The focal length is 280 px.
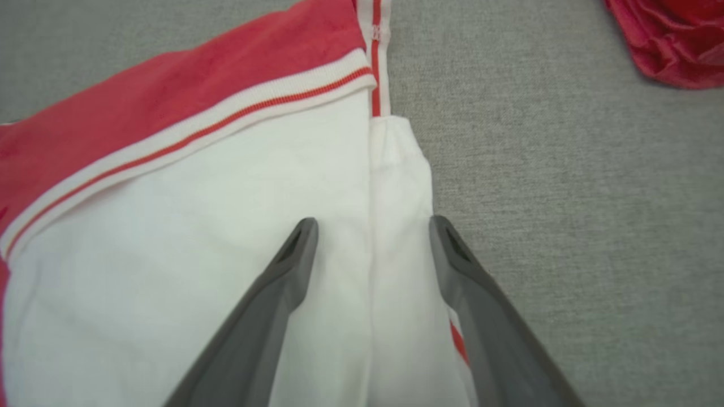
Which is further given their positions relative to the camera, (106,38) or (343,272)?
(106,38)

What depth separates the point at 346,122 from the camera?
114 millimetres

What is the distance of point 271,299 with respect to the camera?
72 millimetres

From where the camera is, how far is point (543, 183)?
4.31 inches

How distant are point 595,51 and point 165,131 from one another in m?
0.20

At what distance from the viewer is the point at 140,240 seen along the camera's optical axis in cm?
11.1

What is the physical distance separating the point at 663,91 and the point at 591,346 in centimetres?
11.7

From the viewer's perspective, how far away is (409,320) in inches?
3.78

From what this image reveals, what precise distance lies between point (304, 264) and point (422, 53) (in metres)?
0.11

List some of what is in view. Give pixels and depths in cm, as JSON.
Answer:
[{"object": "white cloth", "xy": [225, 226], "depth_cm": 10.9}]

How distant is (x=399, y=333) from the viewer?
95mm

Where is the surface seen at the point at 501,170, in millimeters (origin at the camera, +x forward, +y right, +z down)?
(112, 57, -12)

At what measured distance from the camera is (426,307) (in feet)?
0.32

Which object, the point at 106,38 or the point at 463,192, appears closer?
the point at 463,192

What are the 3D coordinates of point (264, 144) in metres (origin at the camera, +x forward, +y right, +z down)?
(0.115, -0.040, -0.023)

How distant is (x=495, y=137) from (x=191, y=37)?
160mm

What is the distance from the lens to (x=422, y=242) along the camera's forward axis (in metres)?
0.10
